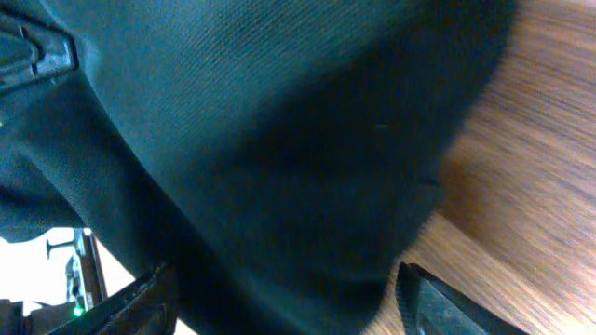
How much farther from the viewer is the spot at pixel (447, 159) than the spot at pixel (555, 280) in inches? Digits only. 0.9
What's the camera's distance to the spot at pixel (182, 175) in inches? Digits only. 4.2
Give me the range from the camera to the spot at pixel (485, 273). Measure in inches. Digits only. 4.2
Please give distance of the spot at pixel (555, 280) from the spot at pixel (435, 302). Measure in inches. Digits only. 2.0
